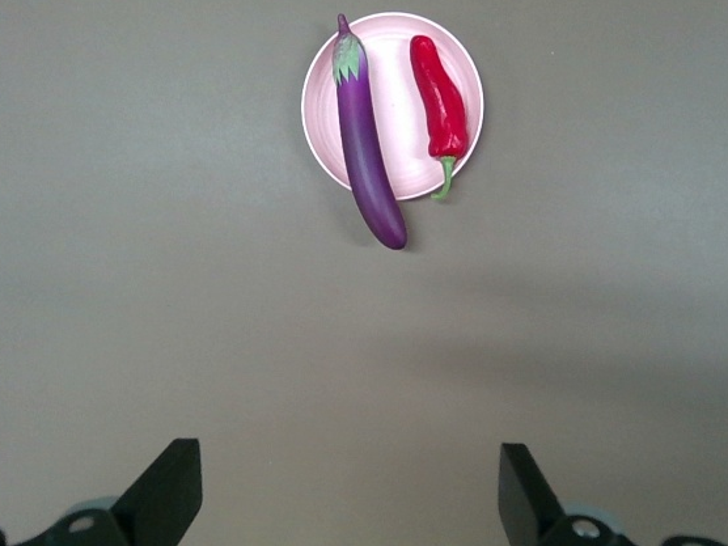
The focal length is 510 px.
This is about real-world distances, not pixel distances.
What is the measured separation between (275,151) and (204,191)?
0.316 feet

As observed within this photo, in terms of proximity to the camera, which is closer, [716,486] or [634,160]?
[634,160]

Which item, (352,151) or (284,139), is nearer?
(352,151)

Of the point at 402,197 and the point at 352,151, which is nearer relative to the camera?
the point at 352,151

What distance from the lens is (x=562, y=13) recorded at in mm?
552

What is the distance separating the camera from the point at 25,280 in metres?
0.629

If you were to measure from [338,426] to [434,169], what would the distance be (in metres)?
0.329

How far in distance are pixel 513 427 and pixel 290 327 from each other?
0.298 metres

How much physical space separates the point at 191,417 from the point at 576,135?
57.0cm

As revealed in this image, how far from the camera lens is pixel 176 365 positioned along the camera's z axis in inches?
24.78

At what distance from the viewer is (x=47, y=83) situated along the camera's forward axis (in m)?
0.598

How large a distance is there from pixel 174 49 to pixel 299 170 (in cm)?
19.6

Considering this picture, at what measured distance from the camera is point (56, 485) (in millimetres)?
659

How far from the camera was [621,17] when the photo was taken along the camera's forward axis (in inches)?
21.58

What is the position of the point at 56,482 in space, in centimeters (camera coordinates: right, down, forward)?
(-39.5, 27.0, 65.9)

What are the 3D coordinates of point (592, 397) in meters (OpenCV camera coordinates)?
(0.276, 0.150, 0.599)

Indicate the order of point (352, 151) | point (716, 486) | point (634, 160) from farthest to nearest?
point (716, 486)
point (634, 160)
point (352, 151)

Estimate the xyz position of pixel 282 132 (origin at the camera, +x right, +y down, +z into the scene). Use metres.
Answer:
(-0.093, -0.161, 0.588)

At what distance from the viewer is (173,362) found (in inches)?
24.76

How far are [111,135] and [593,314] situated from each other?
602mm

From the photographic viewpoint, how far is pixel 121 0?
22.92 inches

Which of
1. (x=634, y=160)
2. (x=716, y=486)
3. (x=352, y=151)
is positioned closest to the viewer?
(x=352, y=151)

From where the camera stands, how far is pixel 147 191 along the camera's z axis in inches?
23.86
